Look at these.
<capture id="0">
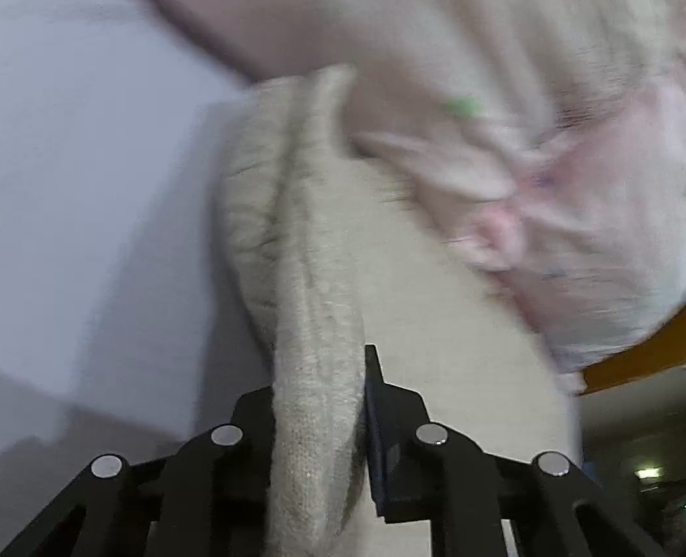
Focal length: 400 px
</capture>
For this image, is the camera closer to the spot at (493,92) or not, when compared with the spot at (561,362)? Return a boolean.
True

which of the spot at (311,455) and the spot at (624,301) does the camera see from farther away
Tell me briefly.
The spot at (624,301) sits farther back.

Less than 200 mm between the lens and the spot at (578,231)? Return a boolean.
False

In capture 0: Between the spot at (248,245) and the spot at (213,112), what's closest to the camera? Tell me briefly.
The spot at (248,245) is the nearer one.

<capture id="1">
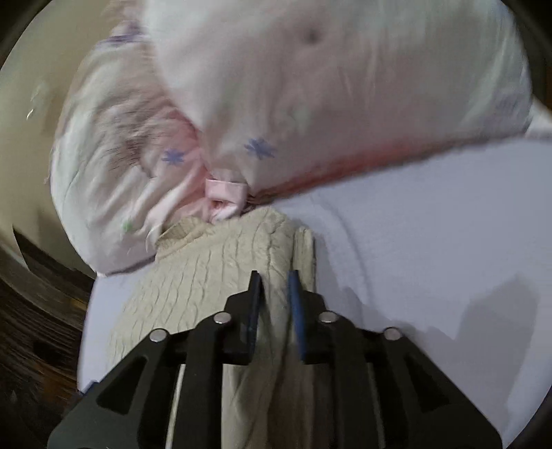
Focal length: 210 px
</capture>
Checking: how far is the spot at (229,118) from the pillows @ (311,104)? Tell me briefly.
65 mm or so.

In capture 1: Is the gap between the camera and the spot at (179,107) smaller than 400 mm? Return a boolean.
True

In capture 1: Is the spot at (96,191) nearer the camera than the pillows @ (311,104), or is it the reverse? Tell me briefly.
The pillows @ (311,104) is closer.

